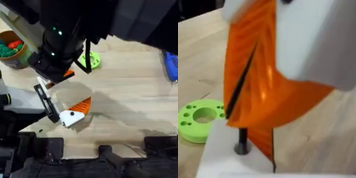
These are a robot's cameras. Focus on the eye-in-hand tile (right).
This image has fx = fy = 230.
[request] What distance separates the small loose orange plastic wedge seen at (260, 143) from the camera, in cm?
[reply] It's 13 centimetres away.
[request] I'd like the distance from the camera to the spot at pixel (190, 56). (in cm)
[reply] Around 56 centimetres.
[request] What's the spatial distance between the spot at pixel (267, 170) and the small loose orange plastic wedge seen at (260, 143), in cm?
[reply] About 2 centimetres, straight-line.
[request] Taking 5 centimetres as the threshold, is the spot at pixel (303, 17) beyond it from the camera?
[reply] Yes
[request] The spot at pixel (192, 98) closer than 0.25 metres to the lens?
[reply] No
